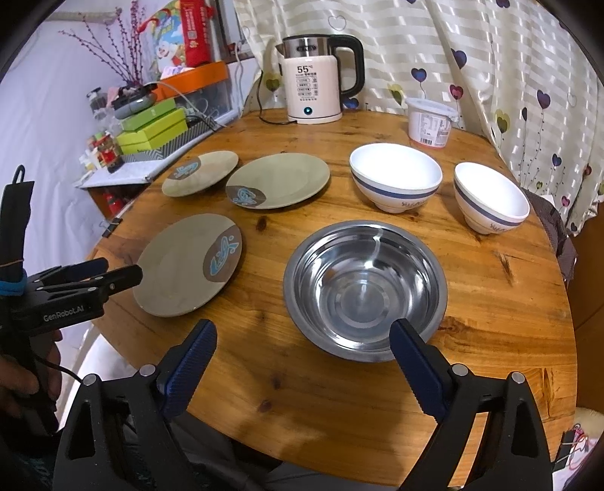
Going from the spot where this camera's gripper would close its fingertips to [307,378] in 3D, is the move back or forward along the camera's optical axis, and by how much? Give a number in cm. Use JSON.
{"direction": "forward", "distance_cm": 3.4}

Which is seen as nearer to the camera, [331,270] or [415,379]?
[415,379]

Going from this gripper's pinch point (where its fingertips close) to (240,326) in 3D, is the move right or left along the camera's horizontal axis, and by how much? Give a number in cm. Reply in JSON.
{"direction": "left", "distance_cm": 5.6}

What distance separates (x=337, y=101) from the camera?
1.574ft

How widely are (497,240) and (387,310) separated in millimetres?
200

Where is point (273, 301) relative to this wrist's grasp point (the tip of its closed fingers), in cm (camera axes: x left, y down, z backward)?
(2.7, 0.5, -8.2)

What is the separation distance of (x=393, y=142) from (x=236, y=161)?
1.019 ft

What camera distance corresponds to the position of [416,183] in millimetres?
253

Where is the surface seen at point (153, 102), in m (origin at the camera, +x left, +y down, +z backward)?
(0.450, -0.468, -0.484)

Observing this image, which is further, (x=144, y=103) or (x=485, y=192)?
(x=144, y=103)

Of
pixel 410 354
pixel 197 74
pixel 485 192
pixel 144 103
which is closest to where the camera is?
pixel 410 354

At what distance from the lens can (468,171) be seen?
232mm

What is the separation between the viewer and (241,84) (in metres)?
0.671

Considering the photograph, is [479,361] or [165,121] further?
[165,121]

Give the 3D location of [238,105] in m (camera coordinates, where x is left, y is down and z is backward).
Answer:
(0.244, -0.579, -0.732)

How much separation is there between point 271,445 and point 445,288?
0.586 feet

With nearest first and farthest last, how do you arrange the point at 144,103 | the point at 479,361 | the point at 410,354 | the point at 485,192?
1. the point at 410,354
2. the point at 479,361
3. the point at 485,192
4. the point at 144,103

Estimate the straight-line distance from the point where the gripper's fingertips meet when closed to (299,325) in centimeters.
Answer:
2.5

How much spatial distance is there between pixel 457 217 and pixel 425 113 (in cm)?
24.0

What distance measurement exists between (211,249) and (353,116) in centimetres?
52.0

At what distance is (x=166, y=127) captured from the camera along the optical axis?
50.4 centimetres

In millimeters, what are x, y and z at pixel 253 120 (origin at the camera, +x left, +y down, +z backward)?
(143, -399, -590)

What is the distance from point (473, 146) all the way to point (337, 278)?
53.1cm

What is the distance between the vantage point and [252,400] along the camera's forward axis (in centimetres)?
15.4

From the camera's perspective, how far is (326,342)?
14.1 centimetres

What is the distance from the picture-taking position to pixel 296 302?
0.165 meters

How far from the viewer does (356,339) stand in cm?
17.1
